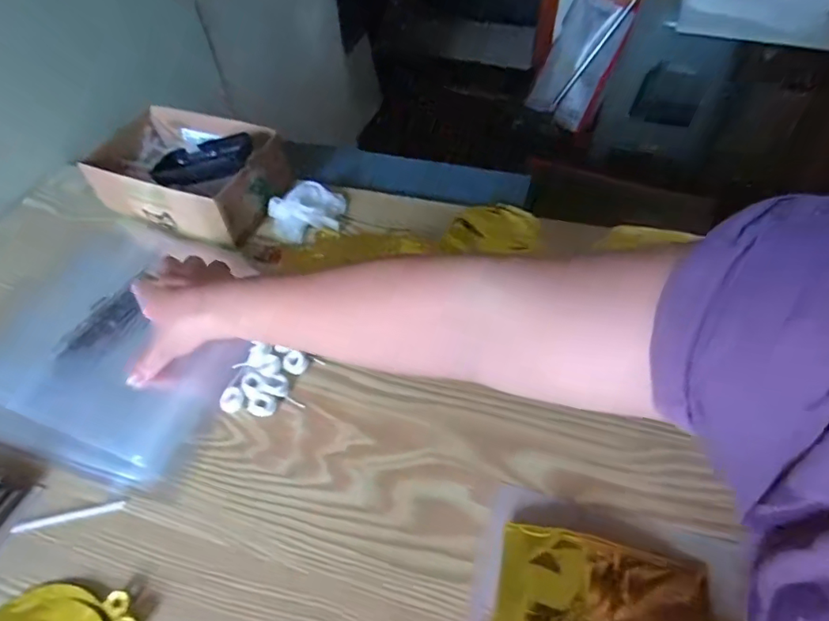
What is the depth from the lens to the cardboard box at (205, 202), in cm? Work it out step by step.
Edge pixels: (95, 148), (280, 194)
True size across the view ≈ 21.7 cm
Size in the image = √((280 − 95)² + (194 − 148)²) = 191 px
Focal length ≈ 510 px
Depth = focal length × true size / size in the image = 510 × 21.7 / 191 = 57.9 cm
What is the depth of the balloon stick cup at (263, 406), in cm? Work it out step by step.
Edge pixels: (246, 405), (277, 405)
True size across the view ≈ 2.6 cm
Size in the image = 277 − 246 = 31 px
Depth = focal length × true size / size in the image = 510 × 2.6 / 31 = 42.8 cm
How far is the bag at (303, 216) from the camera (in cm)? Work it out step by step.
Edge pixels: (267, 212), (346, 212)
True size across the view ≈ 8.8 cm
Size in the image = 346 − 267 = 79 px
Depth = focal length × true size / size in the image = 510 × 8.8 / 79 = 56.8 cm
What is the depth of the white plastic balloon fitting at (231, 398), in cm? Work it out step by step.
Edge pixels: (231, 386), (231, 414)
True size across the view ≈ 2.4 cm
Size in the image = 414 − 386 = 28 px
Depth = focal length × true size / size in the image = 510 × 2.4 / 28 = 43.7 cm
